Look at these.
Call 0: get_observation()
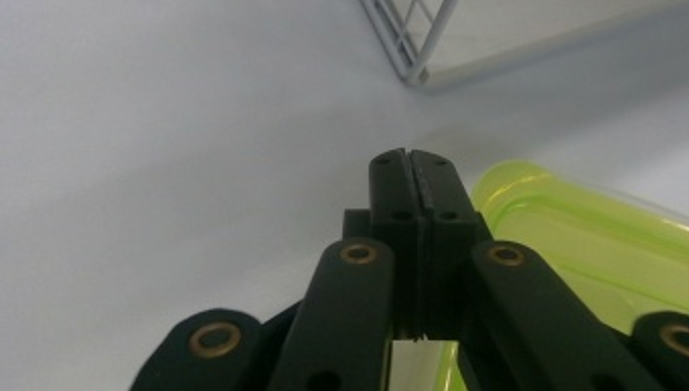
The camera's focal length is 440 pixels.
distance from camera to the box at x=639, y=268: 17.1 cm
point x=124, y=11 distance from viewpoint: 18.1 cm
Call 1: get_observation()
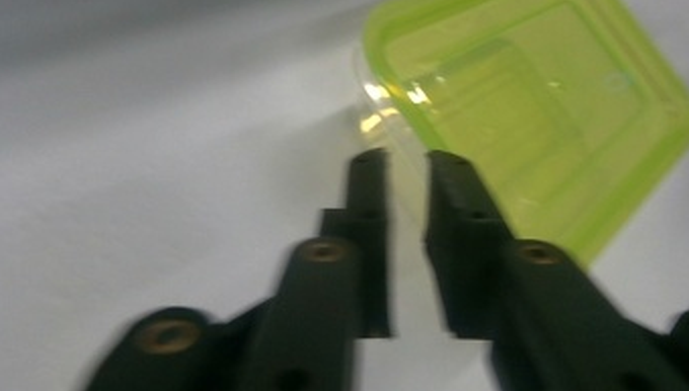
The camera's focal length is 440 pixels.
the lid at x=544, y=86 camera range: 16.9 cm
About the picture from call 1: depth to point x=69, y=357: 12.6 cm
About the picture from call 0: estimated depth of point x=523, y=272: 7.2 cm
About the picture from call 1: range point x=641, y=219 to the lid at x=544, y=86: 11.4 cm
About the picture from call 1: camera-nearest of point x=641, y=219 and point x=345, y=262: point x=345, y=262
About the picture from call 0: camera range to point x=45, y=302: 15.0 cm
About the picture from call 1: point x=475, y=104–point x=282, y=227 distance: 8.3 cm
